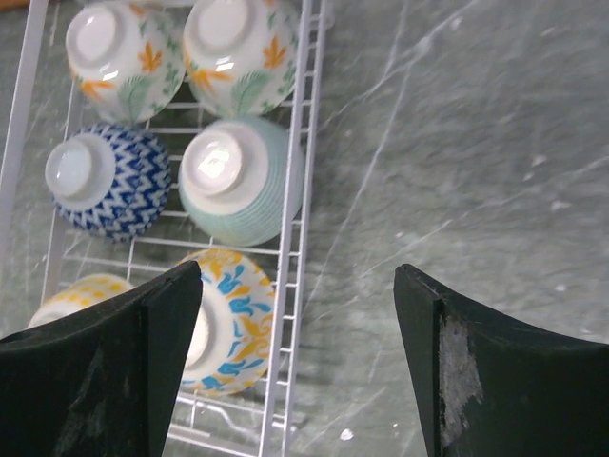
Q1. Tell me which of point x=427, y=250 and point x=127, y=325 sits nearer to the lens.
A1. point x=127, y=325

Q2. Depth estimate for point x=527, y=77, please.
A2. approximately 32.3 cm

Q3. depth of point x=211, y=245
A3. approximately 37.5 cm

Q4. Distance of point x=574, y=285 from the lens?
A4. approximately 29.5 cm

Q5. Any idea how far point x=574, y=285 is from point x=527, y=77?
A5. approximately 18.0 cm

Q6. what is distance of point x=544, y=290 to the camera
A6. approximately 30.0 cm

Q7. Please determine how far apart point x=427, y=250 and point x=127, y=325 are.
A7. approximately 27.8 cm

